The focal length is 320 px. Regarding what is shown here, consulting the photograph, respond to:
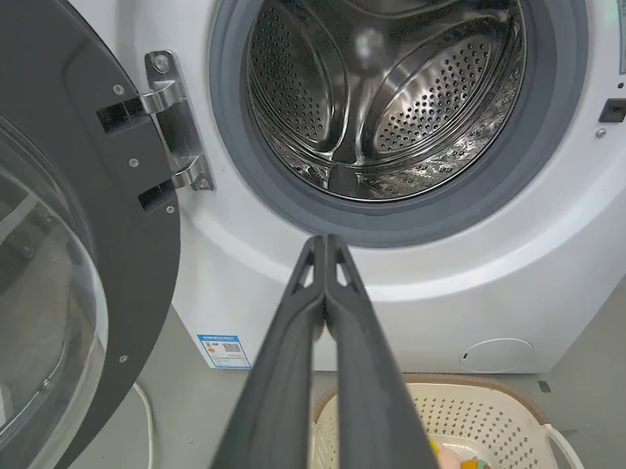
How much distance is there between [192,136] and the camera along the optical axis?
1.059 ft

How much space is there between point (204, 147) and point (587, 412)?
710mm

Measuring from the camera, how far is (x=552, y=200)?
330mm

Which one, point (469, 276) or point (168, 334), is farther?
point (168, 334)

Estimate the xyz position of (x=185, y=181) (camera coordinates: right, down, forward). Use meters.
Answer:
(-0.128, -0.053, 0.324)

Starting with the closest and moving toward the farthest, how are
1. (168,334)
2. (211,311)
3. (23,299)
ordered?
1. (23,299)
2. (211,311)
3. (168,334)

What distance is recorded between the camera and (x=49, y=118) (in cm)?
21.5

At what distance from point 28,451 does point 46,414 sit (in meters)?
0.024

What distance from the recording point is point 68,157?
23.1 centimetres

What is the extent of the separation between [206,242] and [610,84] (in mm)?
439

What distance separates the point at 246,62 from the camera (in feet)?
0.943

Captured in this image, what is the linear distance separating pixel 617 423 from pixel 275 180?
26.17 inches

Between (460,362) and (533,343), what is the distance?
0.380ft

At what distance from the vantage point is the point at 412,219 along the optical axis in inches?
15.56

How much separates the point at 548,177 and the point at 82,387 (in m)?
0.441

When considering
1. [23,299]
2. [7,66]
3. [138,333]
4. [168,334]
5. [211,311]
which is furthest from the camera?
[168,334]

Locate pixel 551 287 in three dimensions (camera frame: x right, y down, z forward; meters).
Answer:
(0.302, 0.068, 0.385)

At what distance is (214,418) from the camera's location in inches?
22.30

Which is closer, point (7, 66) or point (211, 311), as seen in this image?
point (7, 66)

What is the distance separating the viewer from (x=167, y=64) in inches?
11.06

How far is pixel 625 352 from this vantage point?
22.03 inches

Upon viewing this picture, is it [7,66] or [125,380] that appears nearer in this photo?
[7,66]

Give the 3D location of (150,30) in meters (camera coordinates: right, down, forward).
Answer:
(-0.139, -0.174, 0.269)
